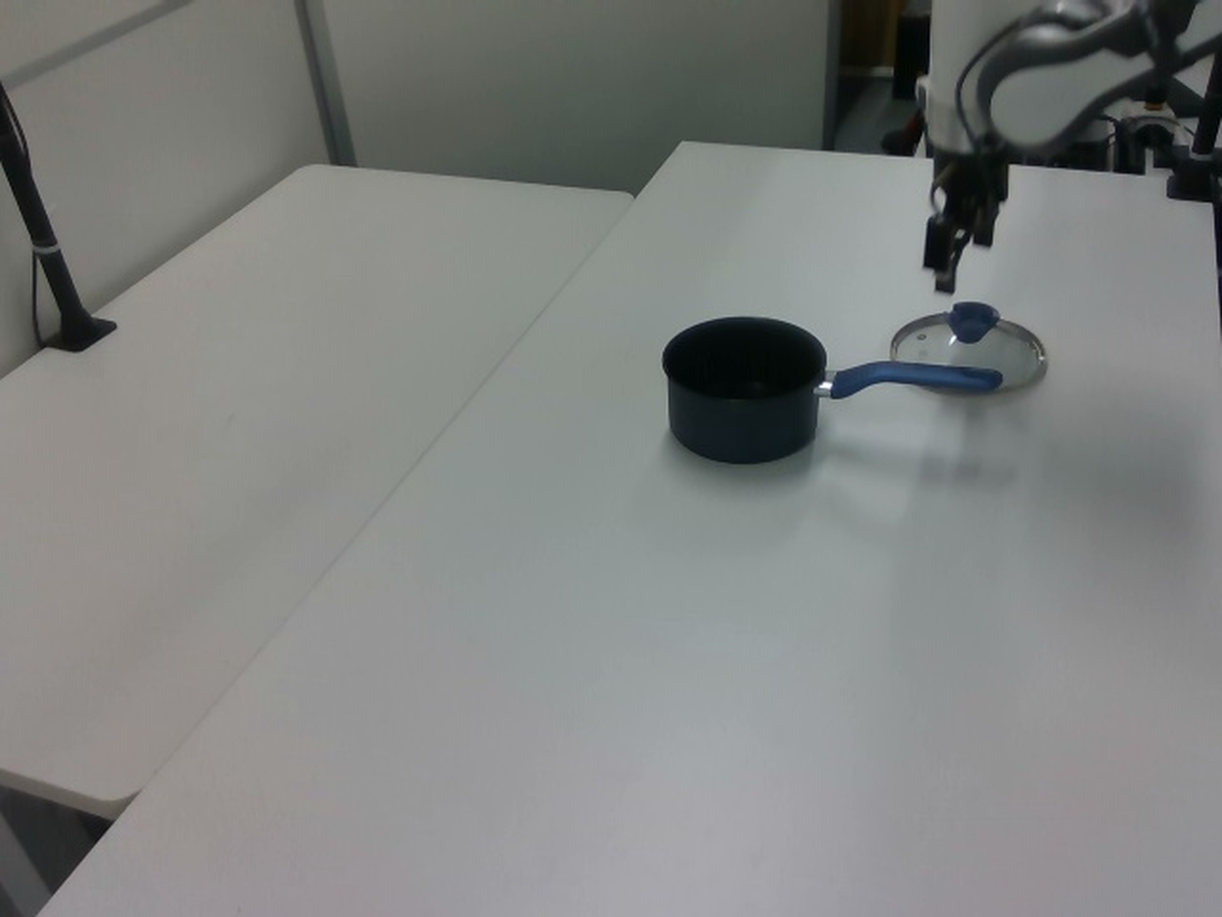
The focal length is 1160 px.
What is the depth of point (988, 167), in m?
1.163
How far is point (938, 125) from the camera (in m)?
1.146
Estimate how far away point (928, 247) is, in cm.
121.2
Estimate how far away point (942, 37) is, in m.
1.082
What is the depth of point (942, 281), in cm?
125.2
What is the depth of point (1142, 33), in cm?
91.8
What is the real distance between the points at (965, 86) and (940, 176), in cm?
11.1
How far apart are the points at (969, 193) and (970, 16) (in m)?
0.191
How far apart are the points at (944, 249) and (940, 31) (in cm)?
22.1
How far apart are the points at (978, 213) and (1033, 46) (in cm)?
24.9
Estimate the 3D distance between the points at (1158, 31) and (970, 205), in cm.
31.3
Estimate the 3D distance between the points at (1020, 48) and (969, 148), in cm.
16.2
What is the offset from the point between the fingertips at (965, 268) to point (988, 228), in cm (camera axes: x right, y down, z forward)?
2.6, -4.5, 0.0
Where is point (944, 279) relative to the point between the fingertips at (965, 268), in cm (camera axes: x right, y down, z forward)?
-3.6, 2.0, -4.5
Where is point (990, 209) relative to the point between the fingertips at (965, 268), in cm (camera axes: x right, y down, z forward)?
1.4, -5.7, -4.2
